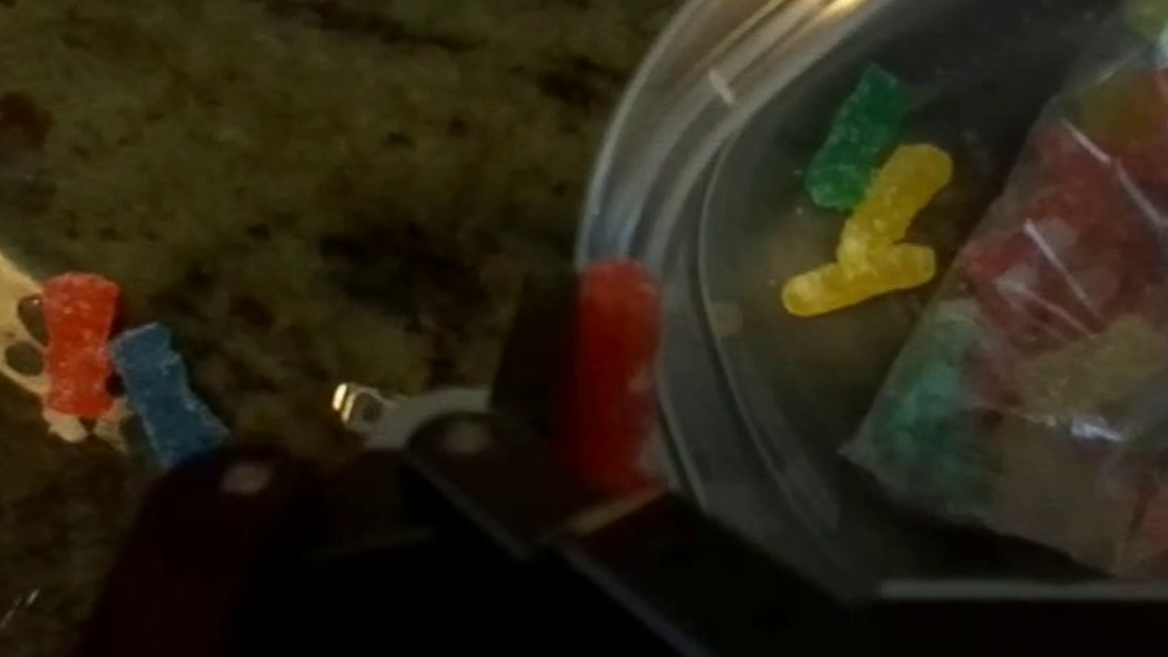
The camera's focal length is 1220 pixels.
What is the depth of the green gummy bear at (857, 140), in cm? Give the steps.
Physical span ~ 2.9 cm
Endpoints: (813, 206), (899, 79)
Span in pixels = sqrt((899 - 813)**2 + (206 - 79)**2) = 153 px
Depth = focal length * physical span / span in pixels = 1220 * 2.9 / 153 = 23.1 cm
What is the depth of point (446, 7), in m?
0.233
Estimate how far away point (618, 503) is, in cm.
9.8
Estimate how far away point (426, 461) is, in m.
0.112
